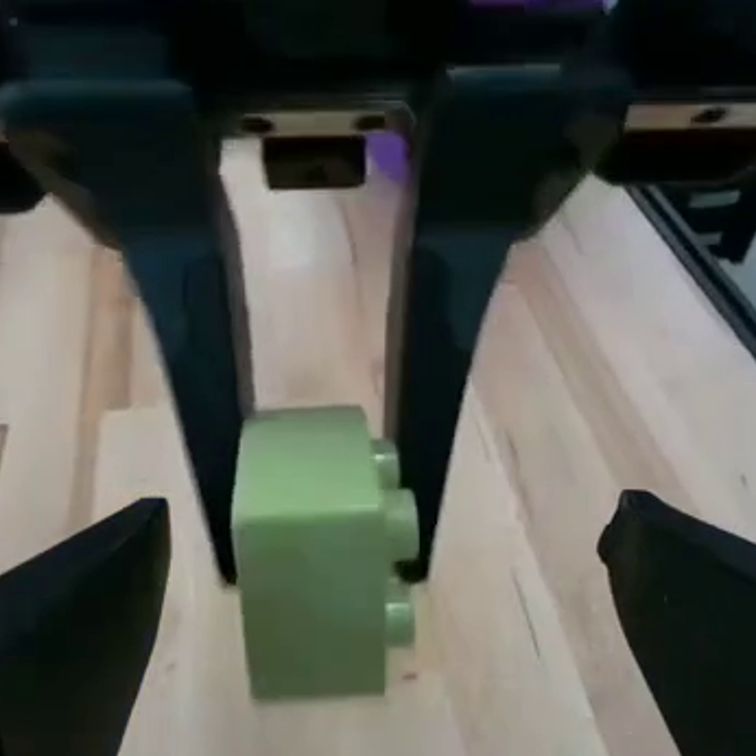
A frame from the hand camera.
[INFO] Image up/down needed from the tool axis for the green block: up
